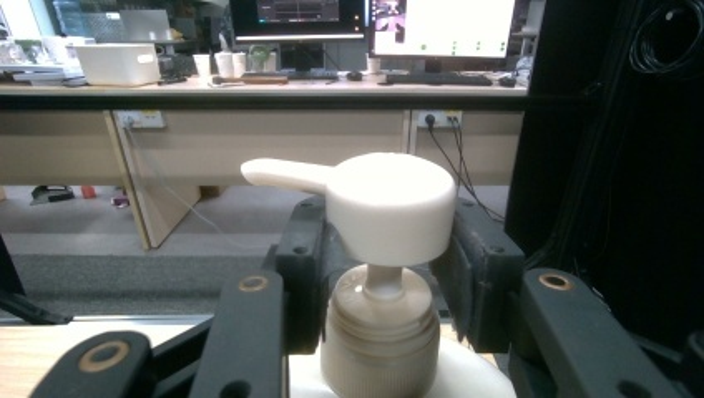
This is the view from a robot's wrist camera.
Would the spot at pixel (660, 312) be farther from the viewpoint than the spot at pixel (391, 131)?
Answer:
no
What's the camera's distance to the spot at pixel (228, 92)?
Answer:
0.93 meters
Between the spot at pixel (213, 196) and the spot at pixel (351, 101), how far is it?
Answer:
1.48 meters
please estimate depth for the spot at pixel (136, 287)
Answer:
1.45 meters
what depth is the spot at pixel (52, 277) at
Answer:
1.49 meters
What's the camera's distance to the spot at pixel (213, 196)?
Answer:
2.16 meters
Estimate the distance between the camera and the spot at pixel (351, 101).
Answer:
0.96 meters
